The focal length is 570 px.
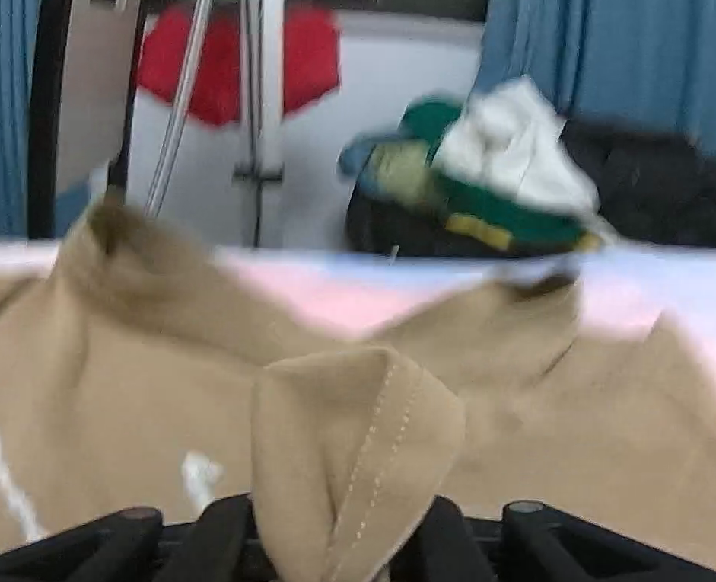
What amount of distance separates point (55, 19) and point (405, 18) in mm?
989

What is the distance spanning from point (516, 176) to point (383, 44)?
2.066 feet

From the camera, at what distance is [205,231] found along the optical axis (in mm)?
1450

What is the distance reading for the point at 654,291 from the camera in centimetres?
35.4

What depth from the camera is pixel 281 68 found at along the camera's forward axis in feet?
2.830

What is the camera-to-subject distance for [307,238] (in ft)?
4.923

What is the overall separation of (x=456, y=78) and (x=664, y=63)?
627 millimetres

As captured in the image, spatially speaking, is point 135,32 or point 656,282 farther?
point 135,32

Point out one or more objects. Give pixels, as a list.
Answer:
- tan T-shirt (358, 443)

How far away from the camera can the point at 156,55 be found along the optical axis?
100.6 centimetres

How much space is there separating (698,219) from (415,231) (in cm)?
58.2

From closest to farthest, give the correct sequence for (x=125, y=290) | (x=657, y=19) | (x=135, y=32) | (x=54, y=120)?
(x=125, y=290), (x=54, y=120), (x=135, y=32), (x=657, y=19)

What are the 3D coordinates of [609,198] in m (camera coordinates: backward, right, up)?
(-0.971, 0.470, 0.179)

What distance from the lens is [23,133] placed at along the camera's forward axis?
138.4 cm

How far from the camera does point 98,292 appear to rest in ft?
0.763

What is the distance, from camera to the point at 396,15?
1.379 m

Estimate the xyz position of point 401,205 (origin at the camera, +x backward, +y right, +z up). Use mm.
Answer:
(-1206, 94, 185)

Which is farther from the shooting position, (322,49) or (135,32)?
(322,49)
